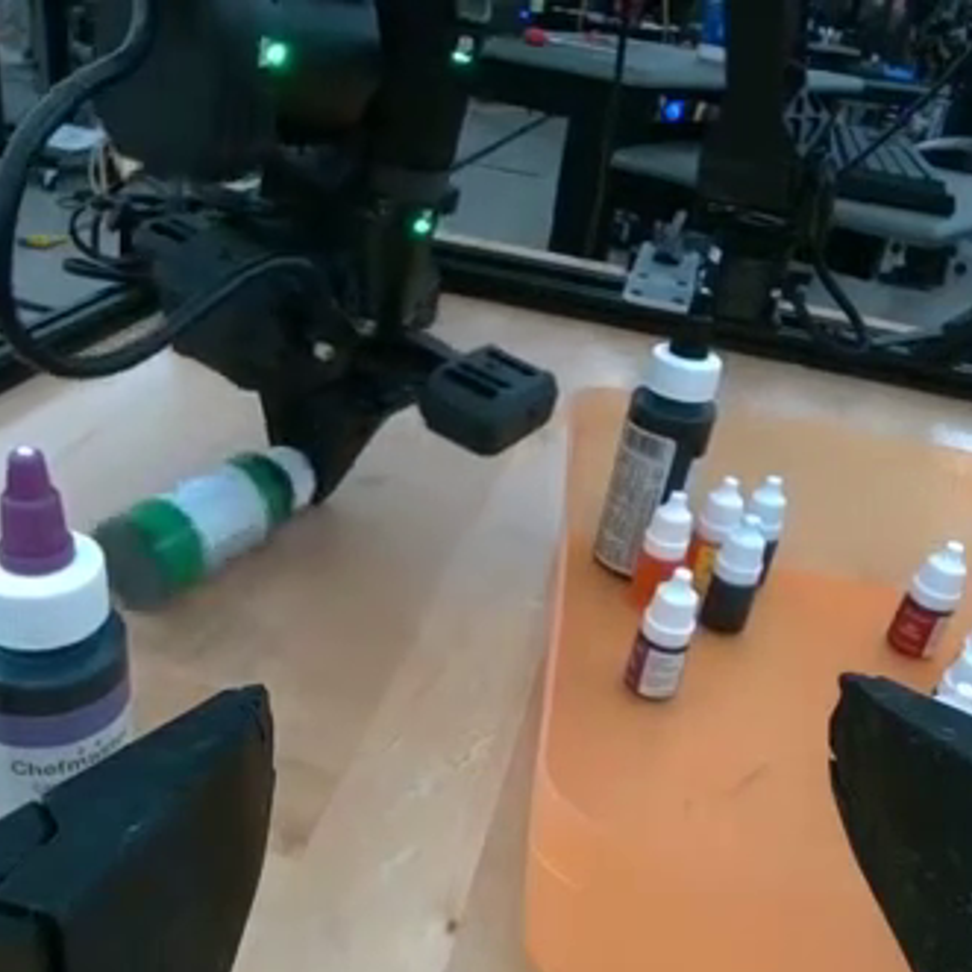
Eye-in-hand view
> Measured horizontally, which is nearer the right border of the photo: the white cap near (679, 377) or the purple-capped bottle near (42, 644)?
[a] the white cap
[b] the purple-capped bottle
a
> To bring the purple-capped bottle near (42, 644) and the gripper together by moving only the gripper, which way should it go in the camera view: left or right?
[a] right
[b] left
b
